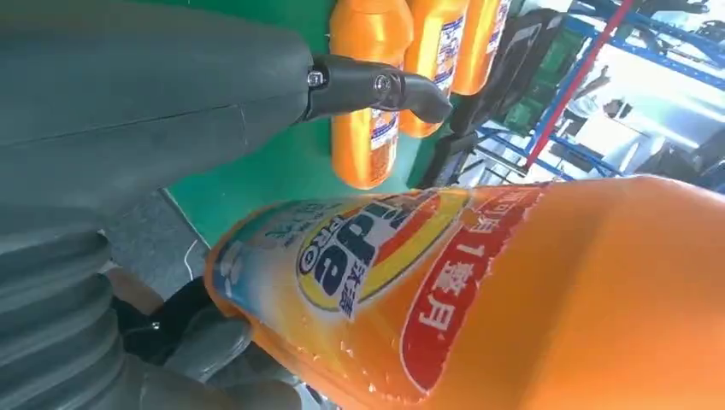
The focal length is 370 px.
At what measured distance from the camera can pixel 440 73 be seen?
1.504 feet

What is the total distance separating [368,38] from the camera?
0.32 m

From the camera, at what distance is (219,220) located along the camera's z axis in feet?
1.25

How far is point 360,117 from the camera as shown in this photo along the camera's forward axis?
38.2 centimetres
